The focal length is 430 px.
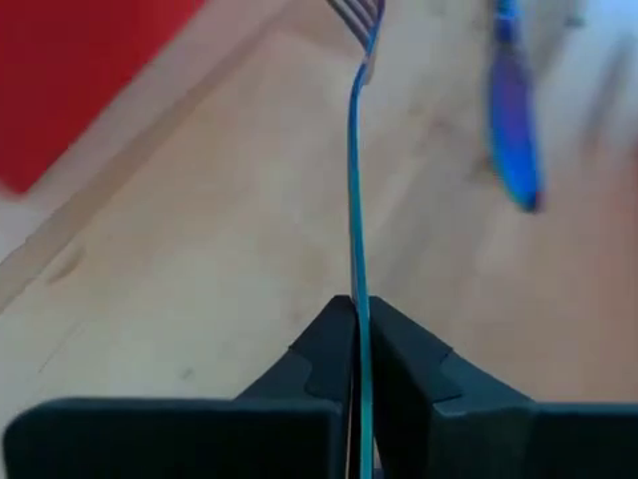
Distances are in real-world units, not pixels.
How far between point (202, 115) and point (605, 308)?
182 mm

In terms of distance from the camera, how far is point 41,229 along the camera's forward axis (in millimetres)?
154

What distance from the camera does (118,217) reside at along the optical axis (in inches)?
6.29

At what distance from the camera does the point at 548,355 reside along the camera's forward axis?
158 millimetres

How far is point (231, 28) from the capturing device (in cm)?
21.0

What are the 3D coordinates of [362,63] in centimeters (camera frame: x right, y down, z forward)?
(2.1, -8.6, 21.0)

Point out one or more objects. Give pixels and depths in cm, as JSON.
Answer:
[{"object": "slim teal fork", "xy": [358, 200], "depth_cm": 17.6}]

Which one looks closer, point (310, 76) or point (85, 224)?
point (85, 224)

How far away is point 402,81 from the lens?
0.208 m

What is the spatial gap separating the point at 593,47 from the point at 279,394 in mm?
267

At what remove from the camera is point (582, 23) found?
0.804ft

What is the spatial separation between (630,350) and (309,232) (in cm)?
12.8

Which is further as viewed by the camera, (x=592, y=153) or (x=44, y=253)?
(x=592, y=153)

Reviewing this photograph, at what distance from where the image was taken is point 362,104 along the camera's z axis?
19.9cm

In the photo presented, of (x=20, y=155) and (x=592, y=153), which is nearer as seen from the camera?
(x=20, y=155)

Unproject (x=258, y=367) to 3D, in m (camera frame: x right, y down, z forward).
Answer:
(-0.020, 0.043, 0.143)

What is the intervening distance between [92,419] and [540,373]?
159 millimetres

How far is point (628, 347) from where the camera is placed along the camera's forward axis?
0.163 m
